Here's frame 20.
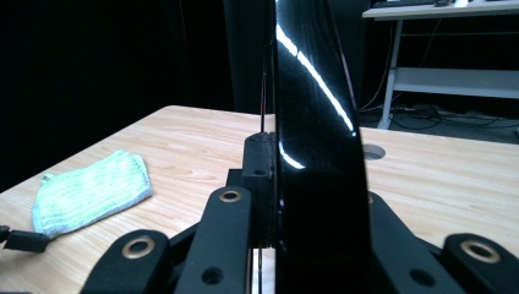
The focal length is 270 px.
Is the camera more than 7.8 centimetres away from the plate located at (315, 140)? no
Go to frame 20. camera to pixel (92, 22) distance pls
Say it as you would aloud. one hundred five centimetres
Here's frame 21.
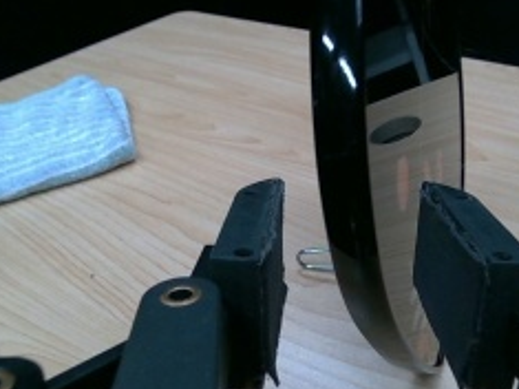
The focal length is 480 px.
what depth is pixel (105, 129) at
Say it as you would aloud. forty centimetres
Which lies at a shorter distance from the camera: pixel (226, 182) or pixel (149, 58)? pixel (226, 182)
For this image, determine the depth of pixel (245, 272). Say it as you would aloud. eight centimetres
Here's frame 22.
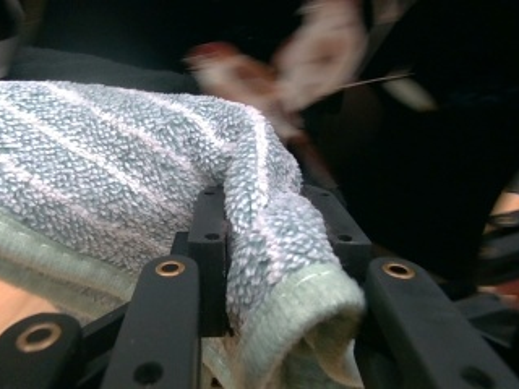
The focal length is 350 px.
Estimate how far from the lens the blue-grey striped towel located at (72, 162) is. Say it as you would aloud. ten centimetres
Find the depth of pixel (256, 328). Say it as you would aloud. seven centimetres
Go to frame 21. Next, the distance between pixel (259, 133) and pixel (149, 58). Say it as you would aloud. twenty-four centimetres
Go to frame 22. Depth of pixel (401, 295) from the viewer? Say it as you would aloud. seven centimetres
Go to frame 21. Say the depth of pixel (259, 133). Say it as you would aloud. forty centimetres
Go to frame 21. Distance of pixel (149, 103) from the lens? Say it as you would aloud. forty-eight centimetres
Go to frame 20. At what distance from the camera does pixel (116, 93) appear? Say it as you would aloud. one hundred sixteen centimetres
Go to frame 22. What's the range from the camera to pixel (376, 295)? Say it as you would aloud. seven centimetres
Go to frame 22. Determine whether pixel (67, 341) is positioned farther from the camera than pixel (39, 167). no
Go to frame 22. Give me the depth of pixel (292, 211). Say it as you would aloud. eight centimetres
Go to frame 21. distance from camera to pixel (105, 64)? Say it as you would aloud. fifty-seven centimetres
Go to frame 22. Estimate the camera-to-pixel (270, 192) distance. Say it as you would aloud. nine centimetres
